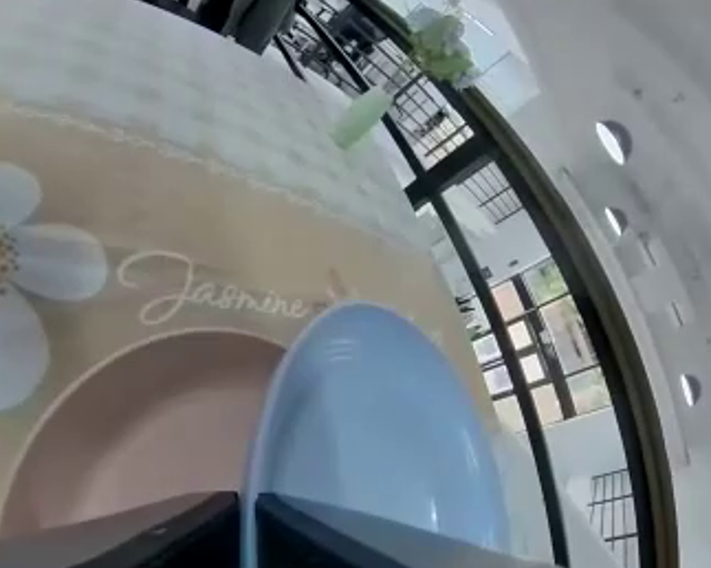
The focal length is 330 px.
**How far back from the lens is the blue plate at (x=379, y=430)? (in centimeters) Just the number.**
18.8

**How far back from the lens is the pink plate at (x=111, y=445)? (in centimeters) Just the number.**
11.8

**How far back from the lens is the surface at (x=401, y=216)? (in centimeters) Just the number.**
67.5

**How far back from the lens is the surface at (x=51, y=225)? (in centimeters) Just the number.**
16.1

